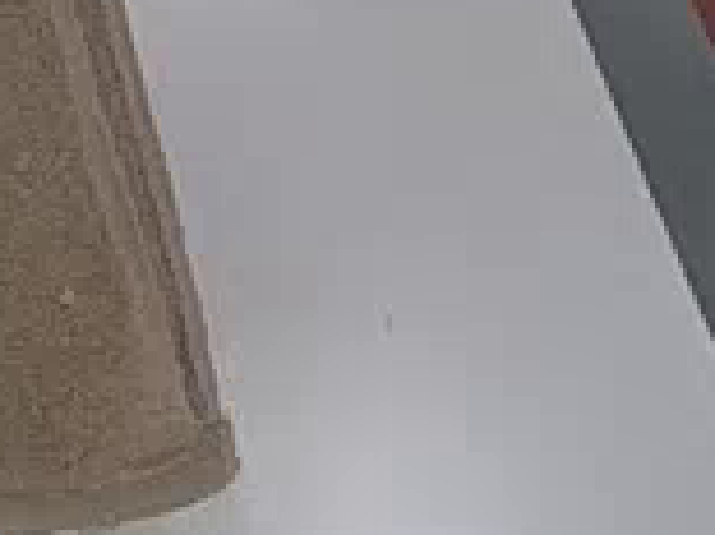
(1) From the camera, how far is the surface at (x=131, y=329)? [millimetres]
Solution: 274
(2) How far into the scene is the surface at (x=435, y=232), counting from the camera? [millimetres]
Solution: 359
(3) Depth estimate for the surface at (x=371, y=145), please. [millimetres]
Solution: 353
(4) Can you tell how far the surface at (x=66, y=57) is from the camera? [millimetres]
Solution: 284
